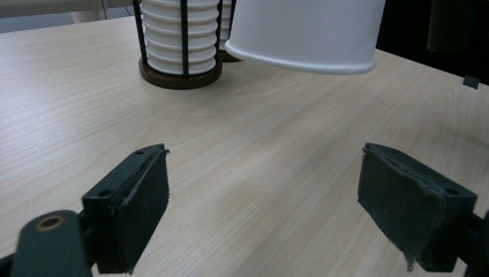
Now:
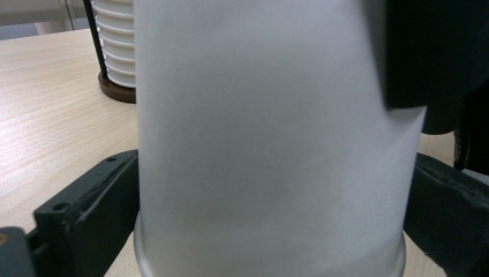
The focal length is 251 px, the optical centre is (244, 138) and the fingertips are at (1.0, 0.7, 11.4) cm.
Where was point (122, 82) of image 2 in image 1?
[162, 68]
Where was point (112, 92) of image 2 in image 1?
[151, 78]
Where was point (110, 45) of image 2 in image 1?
[152, 32]
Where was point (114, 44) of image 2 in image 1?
[157, 31]
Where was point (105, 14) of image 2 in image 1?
[151, 2]
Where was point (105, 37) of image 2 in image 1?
[149, 24]
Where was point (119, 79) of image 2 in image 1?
[159, 65]
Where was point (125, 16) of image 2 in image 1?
[169, 4]
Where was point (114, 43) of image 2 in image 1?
[158, 30]
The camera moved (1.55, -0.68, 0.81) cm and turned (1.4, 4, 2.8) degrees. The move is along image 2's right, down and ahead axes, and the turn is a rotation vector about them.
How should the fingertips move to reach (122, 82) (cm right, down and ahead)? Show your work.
In image 1: (162, 68)
Lens distortion: small
Without the rotation = (162, 68) rotated by (-1.4, -4, -2.8) degrees = (139, 77)
Shift in x = 139 - 122 = 17 px
Pixels from centre = 139 - 244 = -105 px
Depth = (focal length * move right - pixels from centre * move ahead) / shift = (251 * 1.55 - (-105) * 0.81) / 17 = (389.05 - (-85.05)) / 17 = 474.1 / 17 = 27.9 cm
Right of the camera = (x - centre x) * depth / focal length = (122 - 244) * 27.9 / 251 = -13.6 cm
Down from the camera = (y - centre y) * depth / focal length = (82 - 138) * 27.9 / 251 = -6.2 cm
From the fingertips = (right, down, depth) - fingertips = (-13.6, -6.2, 27.9) - (1.0, 0.7, 11.4) = (-14.6, -6.9, 16.5) cm
Between the fingers? no
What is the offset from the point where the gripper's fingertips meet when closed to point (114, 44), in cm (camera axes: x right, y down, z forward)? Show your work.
In image 1: (157, 31)
Lens distortion: small
Without the rotation = (157, 31) rotated by (-1.4, -4, -2.8) degrees = (133, 40)
Shift in x = 133 - 114 = 19 px
Pixels from centre = 133 - 244 = -111 px
Depth = (focal length * move right - pixels from centre * move ahead) / shift = (251 * 1.55 - (-111) * 0.81) / 19 = (389.05 - (-89.91)) / 19 = 478.96 / 19 = 25.2 cm
Right of the camera ~ -13.2 cm
Down from the camera ~ -9.5 cm
From the fingertips = (right, down, depth) - fingertips = (-13.2, -9.5, 25.2) - (1.0, 0.7, 11.4) = (-14.2, -10.2, 13.8) cm
Between the fingers? no
